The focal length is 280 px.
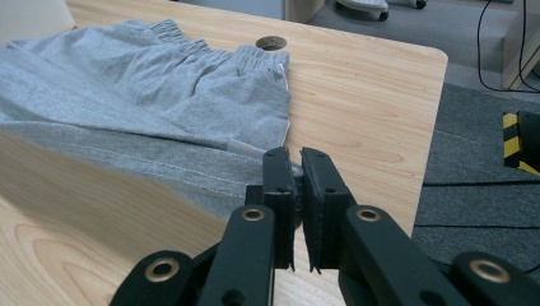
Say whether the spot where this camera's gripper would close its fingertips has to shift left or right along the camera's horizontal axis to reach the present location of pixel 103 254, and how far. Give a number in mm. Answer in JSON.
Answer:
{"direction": "left", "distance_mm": 140}

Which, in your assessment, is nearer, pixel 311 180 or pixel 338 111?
pixel 311 180

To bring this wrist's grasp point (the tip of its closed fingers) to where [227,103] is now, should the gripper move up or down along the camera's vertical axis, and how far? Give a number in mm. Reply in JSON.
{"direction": "up", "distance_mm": 57}

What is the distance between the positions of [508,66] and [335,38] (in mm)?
1364

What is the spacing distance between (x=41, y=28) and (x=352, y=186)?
55.3 centimetres

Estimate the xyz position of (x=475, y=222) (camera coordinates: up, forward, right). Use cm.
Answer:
(-21.9, 86.2, 64.9)

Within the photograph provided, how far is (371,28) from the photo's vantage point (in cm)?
173.3

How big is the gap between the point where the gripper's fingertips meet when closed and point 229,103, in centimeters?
18.9

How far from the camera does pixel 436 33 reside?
1.648 meters

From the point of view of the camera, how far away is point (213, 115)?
0.911ft

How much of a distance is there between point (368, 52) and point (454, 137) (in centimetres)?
91.7

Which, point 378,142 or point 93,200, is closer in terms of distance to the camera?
point 93,200

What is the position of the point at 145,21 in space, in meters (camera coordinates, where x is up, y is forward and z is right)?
(0.249, 0.521, -0.234)

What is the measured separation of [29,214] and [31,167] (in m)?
0.064

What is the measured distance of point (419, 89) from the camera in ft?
1.123

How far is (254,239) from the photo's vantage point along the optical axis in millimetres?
62

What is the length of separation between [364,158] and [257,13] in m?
1.644

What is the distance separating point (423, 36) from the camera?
1.633 meters

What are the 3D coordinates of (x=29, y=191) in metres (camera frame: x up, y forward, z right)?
(-0.038, 0.263, -0.229)

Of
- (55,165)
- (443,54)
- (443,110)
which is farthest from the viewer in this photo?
(443,110)

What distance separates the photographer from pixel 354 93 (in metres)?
0.342

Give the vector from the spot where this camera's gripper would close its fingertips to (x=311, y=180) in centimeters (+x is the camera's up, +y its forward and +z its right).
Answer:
(-0.2, -2.5, 0.4)

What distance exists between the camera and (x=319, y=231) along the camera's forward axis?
3.08 inches

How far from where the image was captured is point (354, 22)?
1807 millimetres

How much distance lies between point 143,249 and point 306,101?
23.2 centimetres

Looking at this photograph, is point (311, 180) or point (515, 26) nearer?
point (311, 180)

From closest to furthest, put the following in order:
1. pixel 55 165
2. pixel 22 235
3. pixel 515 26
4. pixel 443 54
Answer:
pixel 22 235
pixel 55 165
pixel 443 54
pixel 515 26
